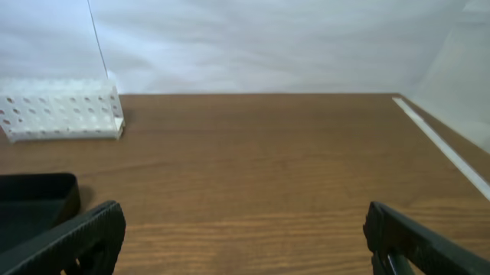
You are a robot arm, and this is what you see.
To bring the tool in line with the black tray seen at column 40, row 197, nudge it left.
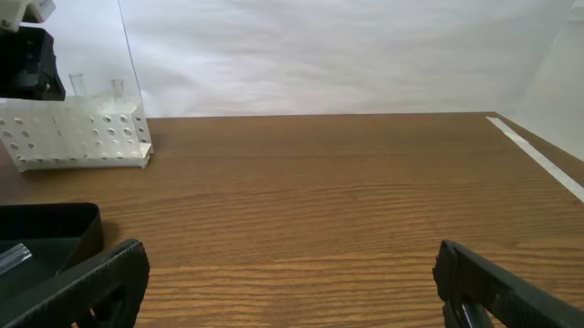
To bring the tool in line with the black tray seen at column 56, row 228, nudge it left.
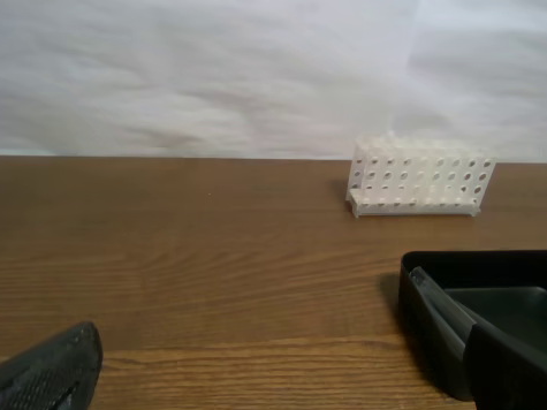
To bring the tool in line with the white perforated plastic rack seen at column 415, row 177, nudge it right.
